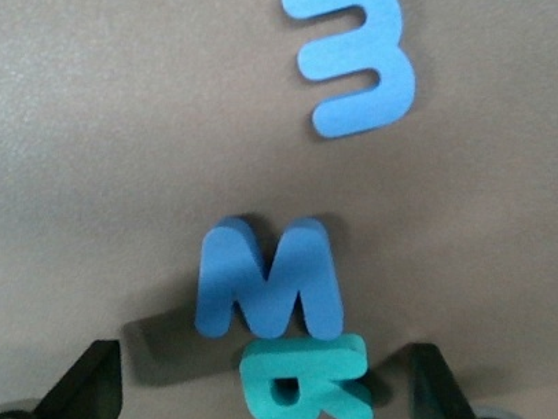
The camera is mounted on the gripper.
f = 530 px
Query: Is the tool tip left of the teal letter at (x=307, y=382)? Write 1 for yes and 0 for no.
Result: 1
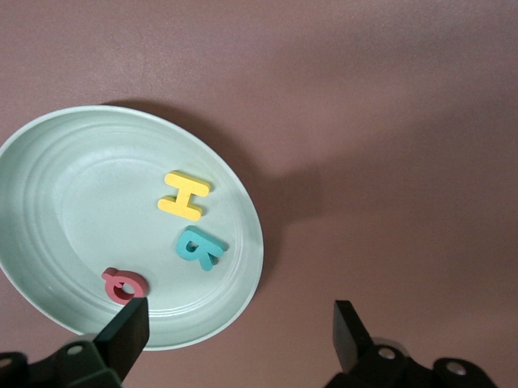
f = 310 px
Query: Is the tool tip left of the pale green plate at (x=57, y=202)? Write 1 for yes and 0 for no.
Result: 0
